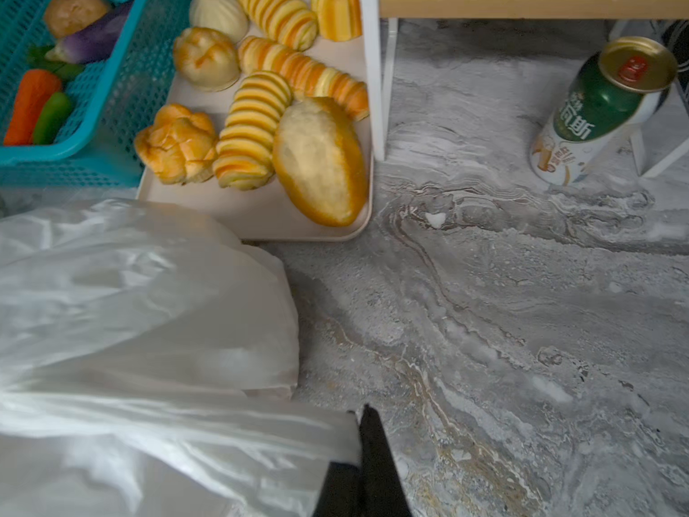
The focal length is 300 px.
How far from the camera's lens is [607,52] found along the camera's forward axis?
0.726 feet

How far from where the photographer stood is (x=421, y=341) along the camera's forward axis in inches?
11.06

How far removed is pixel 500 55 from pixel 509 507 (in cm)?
46.2

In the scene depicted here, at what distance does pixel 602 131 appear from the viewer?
0.235m

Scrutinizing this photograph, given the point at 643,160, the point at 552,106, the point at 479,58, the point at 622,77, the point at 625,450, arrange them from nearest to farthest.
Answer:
the point at 622,77
the point at 625,450
the point at 643,160
the point at 552,106
the point at 479,58

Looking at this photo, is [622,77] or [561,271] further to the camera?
[561,271]

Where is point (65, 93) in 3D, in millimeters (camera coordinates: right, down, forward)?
(-390, -217, 445)

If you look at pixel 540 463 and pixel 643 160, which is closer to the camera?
pixel 540 463

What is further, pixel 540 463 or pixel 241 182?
pixel 241 182

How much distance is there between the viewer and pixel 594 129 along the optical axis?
0.237 metres

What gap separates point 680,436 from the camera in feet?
0.759

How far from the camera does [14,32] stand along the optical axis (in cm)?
42.5

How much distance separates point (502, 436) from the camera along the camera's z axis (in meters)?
0.249

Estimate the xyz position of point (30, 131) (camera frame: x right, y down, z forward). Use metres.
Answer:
(-0.394, -0.150, 0.403)

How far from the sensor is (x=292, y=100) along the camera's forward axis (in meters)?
0.383

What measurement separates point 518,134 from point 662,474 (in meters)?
0.320

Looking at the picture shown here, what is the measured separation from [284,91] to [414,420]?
0.359 metres

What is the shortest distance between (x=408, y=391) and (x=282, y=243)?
18.8 cm

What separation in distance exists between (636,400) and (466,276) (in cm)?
16.6

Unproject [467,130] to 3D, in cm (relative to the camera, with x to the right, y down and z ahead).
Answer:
(14.6, -14.2, 34.8)

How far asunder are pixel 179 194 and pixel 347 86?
0.228 metres

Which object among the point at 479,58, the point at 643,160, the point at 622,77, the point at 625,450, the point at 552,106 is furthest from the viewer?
the point at 479,58

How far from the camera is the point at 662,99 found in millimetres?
212
